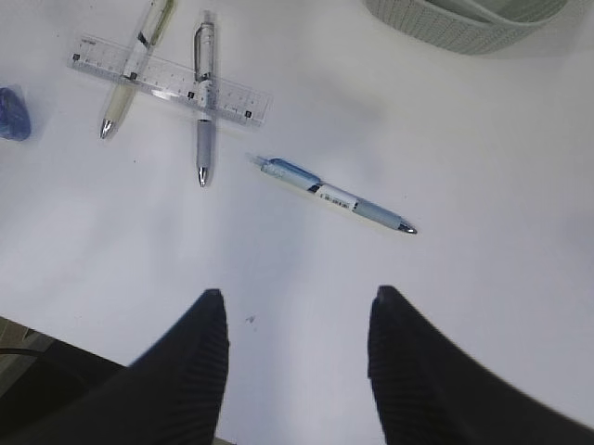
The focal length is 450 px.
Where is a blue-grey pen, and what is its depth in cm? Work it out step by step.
Position in the image: (283, 171)
Endpoints: (255, 157), (412, 233)
Size in the image = √((412 - 255)² + (233 - 157)²) = 174 px
Physical size ≈ 14.5 cm
Distance from the camera = focal length · physical size / size in the image = 450 · 14.5 / 174 = 37.5 cm
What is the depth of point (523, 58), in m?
0.387
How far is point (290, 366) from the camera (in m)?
0.373
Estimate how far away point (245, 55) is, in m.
0.390
